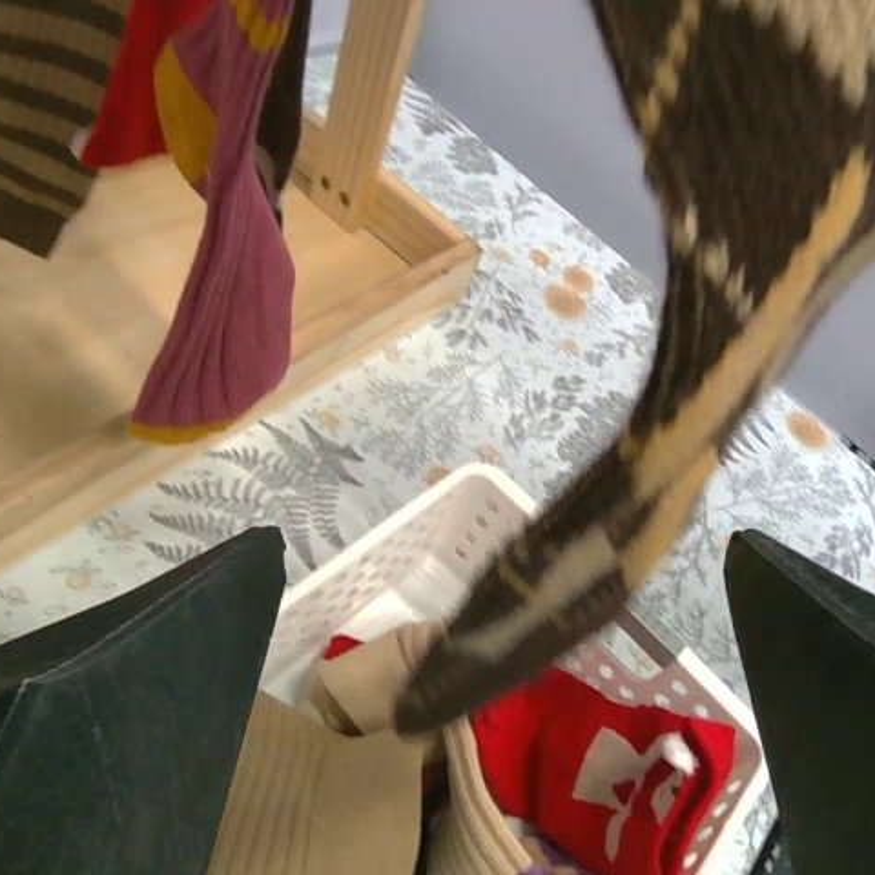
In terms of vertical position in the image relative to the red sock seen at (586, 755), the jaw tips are further up.
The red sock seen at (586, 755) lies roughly 26.8 centimetres from the fingertips.
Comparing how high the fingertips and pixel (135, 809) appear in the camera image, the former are higher.
